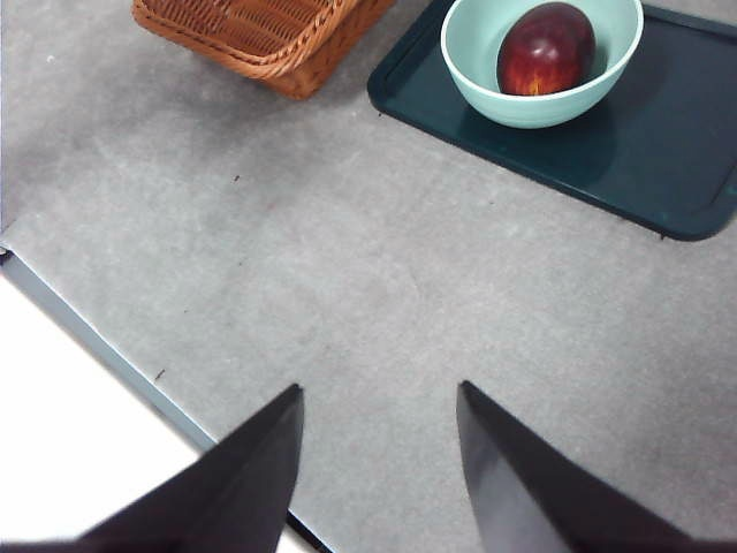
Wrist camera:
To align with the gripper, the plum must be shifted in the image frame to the left.
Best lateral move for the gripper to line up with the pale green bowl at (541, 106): right.
